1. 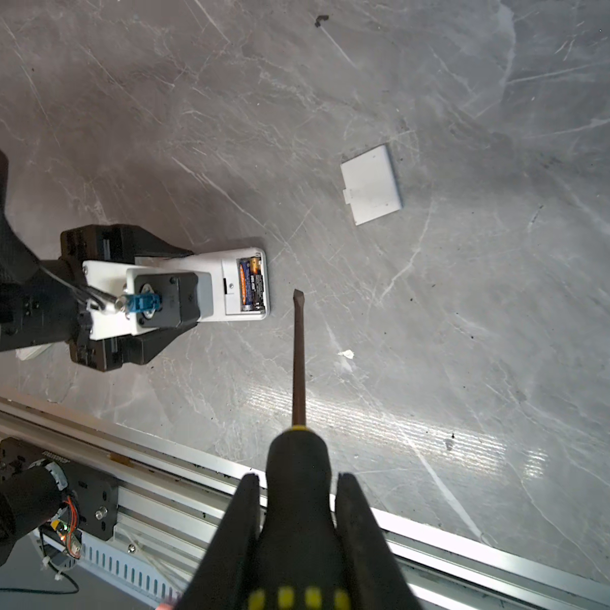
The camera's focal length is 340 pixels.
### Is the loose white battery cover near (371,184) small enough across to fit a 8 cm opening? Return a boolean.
True

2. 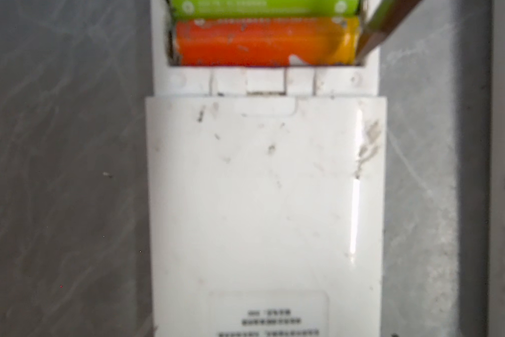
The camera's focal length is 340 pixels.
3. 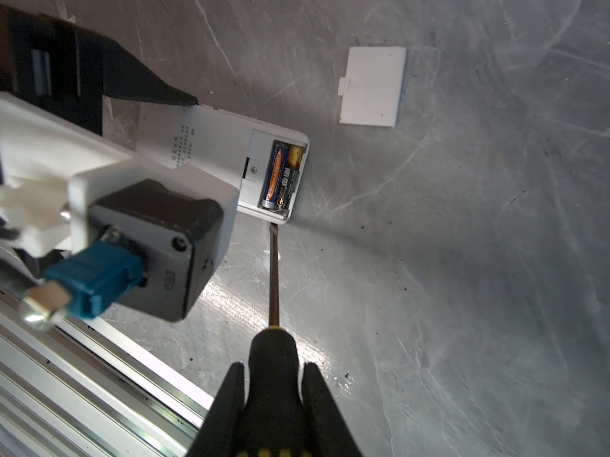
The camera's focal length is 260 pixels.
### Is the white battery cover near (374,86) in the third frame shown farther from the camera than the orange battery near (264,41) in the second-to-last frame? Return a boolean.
True

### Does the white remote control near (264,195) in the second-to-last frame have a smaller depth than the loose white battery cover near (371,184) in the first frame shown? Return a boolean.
True

